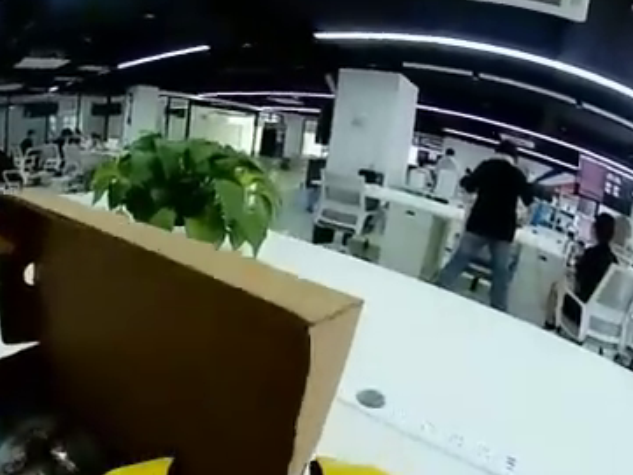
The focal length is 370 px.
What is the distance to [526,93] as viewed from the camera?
15.214 feet

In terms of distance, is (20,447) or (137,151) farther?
(137,151)

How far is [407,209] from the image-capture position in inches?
122.77

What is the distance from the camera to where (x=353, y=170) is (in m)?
5.72

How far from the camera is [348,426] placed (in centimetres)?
39.0

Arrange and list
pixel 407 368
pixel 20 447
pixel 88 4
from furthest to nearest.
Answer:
pixel 88 4
pixel 407 368
pixel 20 447

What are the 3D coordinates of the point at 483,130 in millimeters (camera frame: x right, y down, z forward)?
(2962, -1940, 5863)

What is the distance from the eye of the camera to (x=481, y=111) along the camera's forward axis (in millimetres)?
5800

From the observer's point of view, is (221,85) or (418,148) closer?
(221,85)

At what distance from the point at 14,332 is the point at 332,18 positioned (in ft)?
14.15

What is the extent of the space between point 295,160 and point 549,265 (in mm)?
4284

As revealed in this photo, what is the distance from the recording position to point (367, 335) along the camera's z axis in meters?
0.63

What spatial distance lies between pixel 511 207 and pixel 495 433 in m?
2.36

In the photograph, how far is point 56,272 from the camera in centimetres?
22.3

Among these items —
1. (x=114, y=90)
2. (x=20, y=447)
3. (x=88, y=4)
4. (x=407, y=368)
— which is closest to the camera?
(x=20, y=447)

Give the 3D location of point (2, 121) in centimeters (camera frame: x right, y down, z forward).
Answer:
(-516.2, -233.8, 446.4)

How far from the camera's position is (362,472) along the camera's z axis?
8.8cm

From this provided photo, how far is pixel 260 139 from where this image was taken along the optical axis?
585.0 cm

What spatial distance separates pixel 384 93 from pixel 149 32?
3.48m

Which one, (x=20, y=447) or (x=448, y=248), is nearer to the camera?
(x=20, y=447)

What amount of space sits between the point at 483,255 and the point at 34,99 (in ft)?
22.98

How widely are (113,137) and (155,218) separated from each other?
632.7cm

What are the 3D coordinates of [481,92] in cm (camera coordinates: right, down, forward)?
(276.5, -243.8, 532.5)
